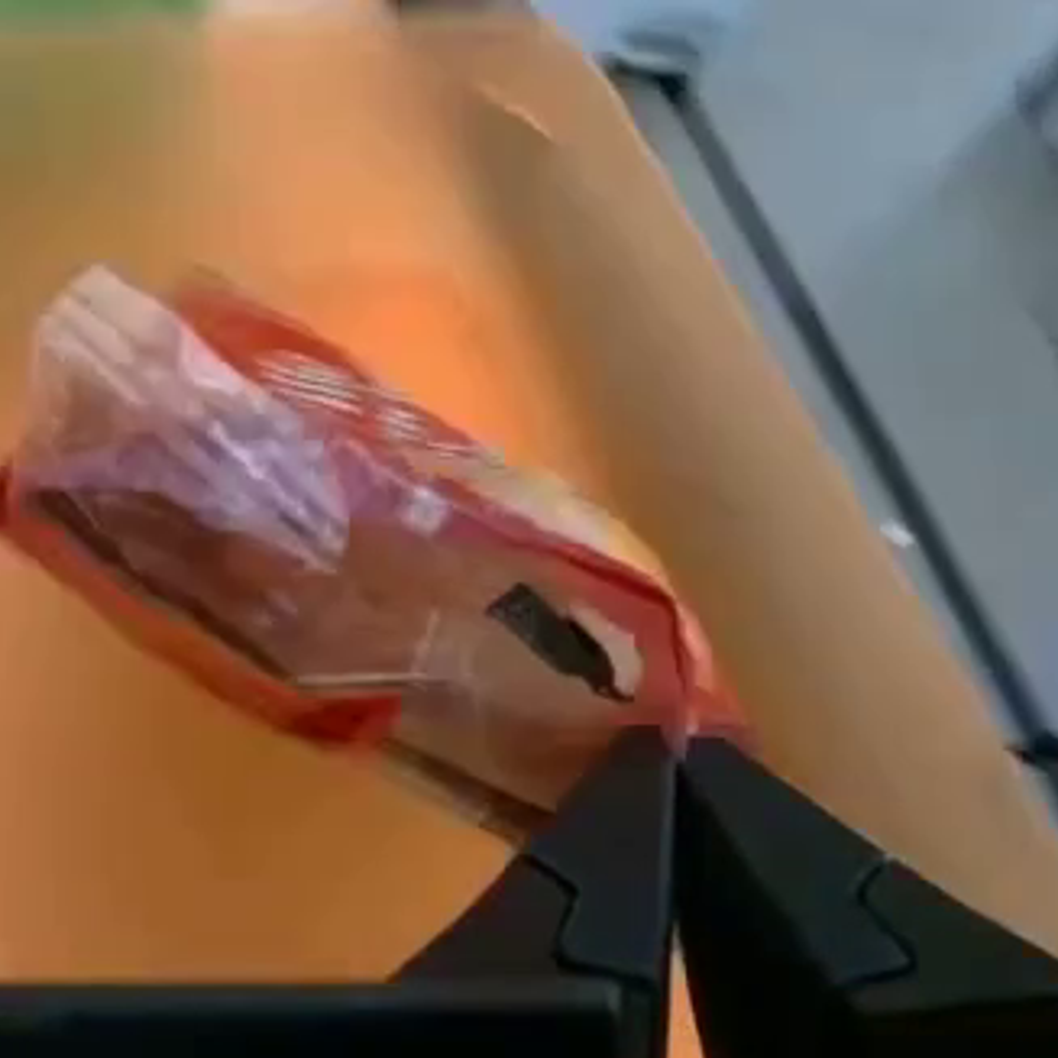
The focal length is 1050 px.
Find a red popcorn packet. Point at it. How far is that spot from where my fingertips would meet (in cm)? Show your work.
Where the fingertips would meet: at (663, 768), depth: about 10.9 cm
Red popcorn packet: at (373, 580), depth: about 10.9 cm
Forward = object depth - fingertip depth = 10.9 - 10.9 = 0.0 cm
Right of the fingertips: about -3.0 cm
Down from the fingertips: about -1.9 cm
Straight-line distance = sqrt(forward^2 + right^2 + down^2) = sqrt(0.0^2 + (-3.0)^2 + (-1.9)^2) = 3.6 cm
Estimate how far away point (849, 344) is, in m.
1.69
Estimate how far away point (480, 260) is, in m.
0.27
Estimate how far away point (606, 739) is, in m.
0.11
